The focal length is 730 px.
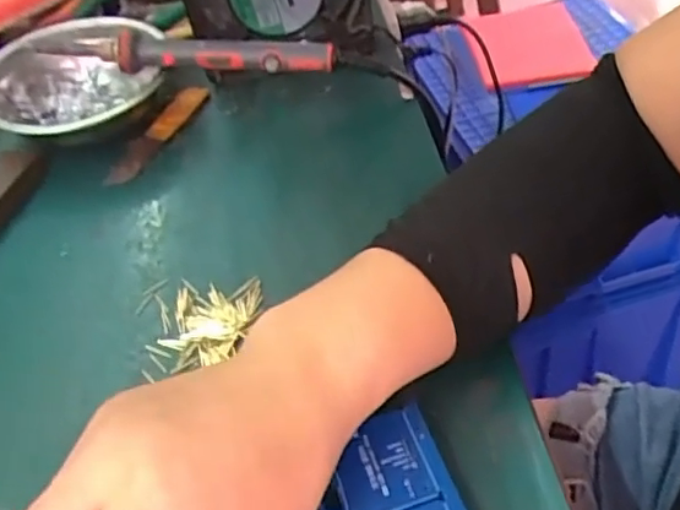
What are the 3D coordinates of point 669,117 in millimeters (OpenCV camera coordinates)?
(141, -59, 310)

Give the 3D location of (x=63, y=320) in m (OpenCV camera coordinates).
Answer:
(-0.143, 0.034, 0.375)

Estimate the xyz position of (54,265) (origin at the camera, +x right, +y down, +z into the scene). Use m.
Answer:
(-0.161, 0.006, 0.409)

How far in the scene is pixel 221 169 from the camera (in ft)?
1.502

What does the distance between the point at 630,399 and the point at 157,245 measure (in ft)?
1.016

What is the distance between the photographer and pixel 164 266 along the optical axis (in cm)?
39.4

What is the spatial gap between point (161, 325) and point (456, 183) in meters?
0.161

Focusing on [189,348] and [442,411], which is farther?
[189,348]

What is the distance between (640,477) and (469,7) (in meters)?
1.778

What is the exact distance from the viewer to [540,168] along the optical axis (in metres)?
0.345

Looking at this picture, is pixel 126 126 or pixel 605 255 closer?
pixel 605 255

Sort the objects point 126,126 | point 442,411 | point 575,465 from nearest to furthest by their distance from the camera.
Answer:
point 442,411 → point 575,465 → point 126,126

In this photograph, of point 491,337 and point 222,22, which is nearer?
point 491,337

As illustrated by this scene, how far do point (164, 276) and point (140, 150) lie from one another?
0.121 metres

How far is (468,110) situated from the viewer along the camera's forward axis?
1.004 meters

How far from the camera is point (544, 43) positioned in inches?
45.42

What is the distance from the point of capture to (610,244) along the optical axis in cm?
34.4

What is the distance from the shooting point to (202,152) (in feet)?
1.540

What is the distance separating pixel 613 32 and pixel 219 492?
1178 millimetres

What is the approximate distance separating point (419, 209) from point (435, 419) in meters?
0.095

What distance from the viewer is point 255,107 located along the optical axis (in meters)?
0.499

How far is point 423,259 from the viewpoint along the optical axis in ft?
1.085

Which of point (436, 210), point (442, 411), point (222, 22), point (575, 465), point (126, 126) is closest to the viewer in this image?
point (442, 411)
